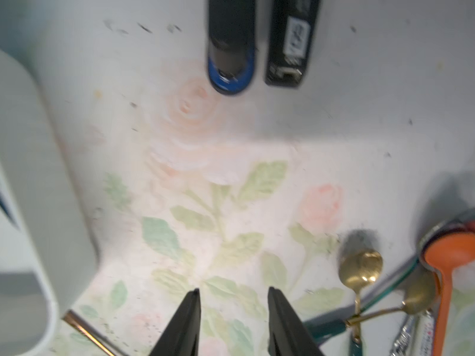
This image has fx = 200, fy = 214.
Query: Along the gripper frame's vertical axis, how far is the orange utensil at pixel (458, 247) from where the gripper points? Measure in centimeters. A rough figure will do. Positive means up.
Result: -4
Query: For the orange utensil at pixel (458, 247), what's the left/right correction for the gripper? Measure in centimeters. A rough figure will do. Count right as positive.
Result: 21
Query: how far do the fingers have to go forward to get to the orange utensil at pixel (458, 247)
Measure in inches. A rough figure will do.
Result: 3
